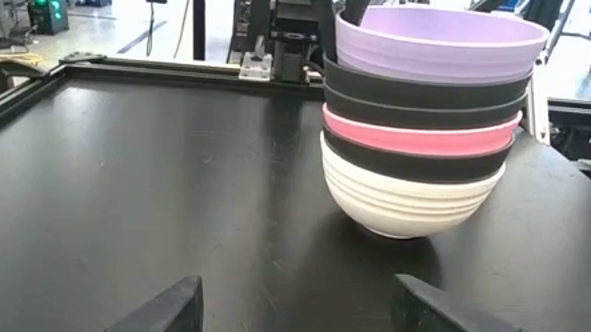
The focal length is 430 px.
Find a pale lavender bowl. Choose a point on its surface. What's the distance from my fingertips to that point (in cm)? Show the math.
Where the fingertips would meet: pixel (299, 298), depth ~ 11.0 cm
Pale lavender bowl: pixel (436, 44), depth ~ 24.0 cm
Forward = object depth - fingertip depth = 24.0 - 11.0 = 13.0 cm
Right of the fingertips ~ 8.9 cm
Down from the fingertips ~ -11.9 cm
Distance = sqrt(forward**2 + right**2 + down**2) = sqrt(13.0**2 + 8.9**2 + (-11.9)**2) = 19.7 cm
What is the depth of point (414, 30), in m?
0.349
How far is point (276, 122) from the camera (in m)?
0.600
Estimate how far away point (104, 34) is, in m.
4.800
